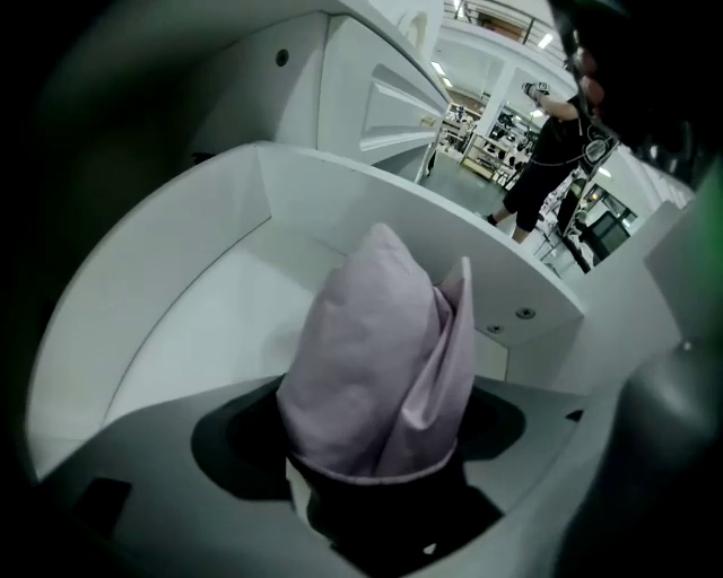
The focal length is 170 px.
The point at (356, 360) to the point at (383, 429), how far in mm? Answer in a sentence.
Taking depth into account, the point at (356, 360) and the point at (383, 429) are 42 millimetres apart.
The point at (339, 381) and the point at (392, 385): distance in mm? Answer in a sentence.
The distance of the point at (339, 381) from the point at (392, 385) is about 25 millimetres.
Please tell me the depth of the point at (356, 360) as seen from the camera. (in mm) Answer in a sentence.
Seen from the camera, the point at (356, 360) lies at a depth of 74 millimetres.
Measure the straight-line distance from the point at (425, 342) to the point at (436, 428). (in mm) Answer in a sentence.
A string stretched from the point at (425, 342) to the point at (436, 428) would measure 42 millimetres.
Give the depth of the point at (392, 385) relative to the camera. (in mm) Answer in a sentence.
The camera is separated from the point at (392, 385) by 75 millimetres.
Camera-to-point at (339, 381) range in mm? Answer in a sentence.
The point at (339, 381) sits 75 millimetres from the camera.
